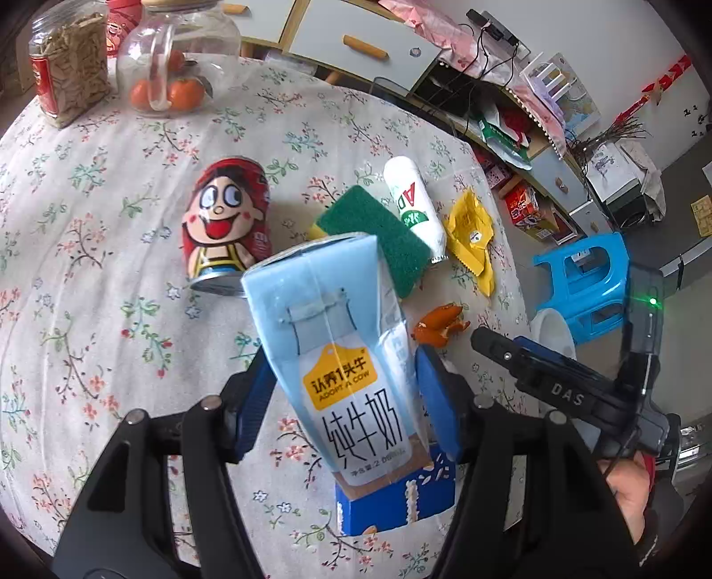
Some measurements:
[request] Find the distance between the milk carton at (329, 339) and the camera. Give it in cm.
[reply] 9.3 cm
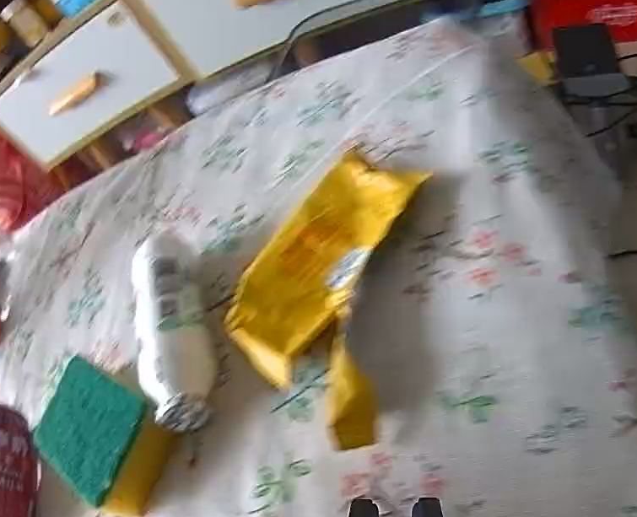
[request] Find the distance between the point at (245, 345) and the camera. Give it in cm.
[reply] 23.3 cm
